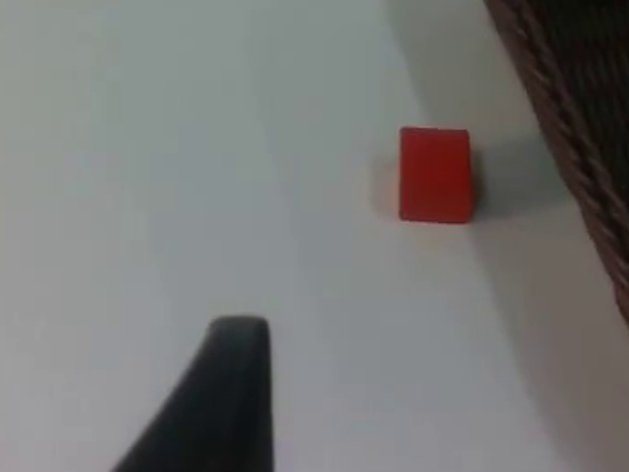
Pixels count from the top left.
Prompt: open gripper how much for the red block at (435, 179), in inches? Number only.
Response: 1.1

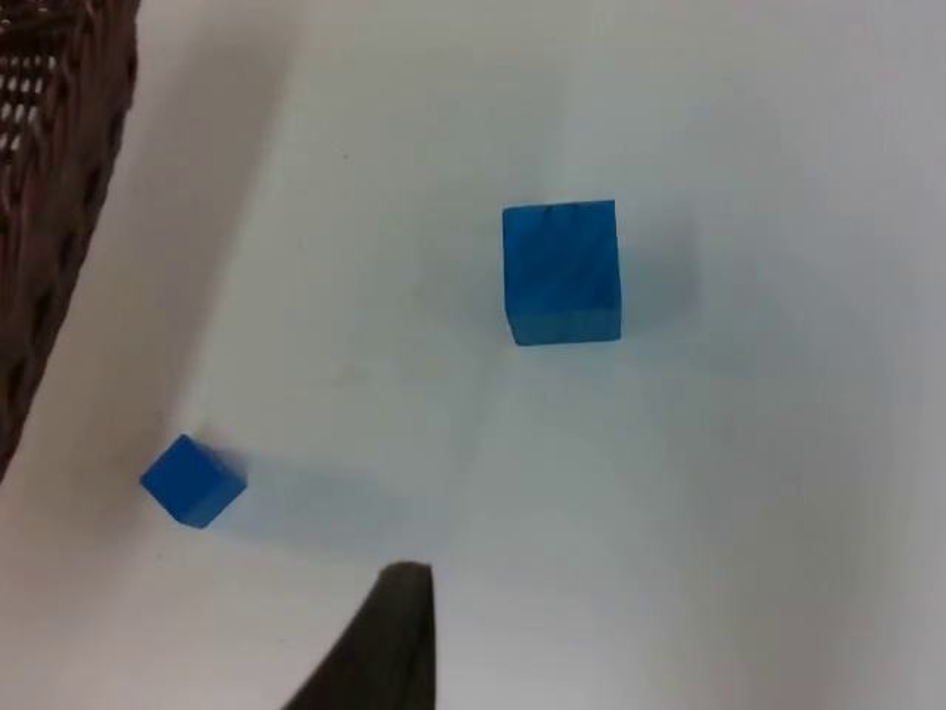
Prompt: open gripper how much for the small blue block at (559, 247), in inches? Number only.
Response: 1.9

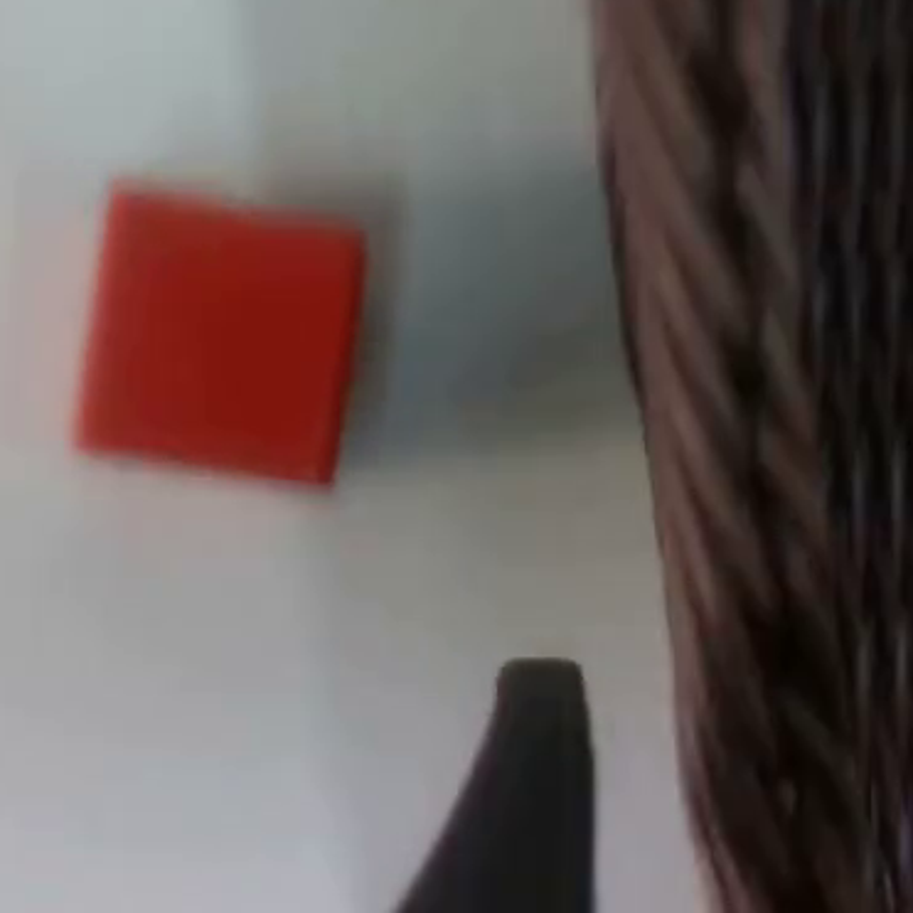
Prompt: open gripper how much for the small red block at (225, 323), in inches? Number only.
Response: 1.2

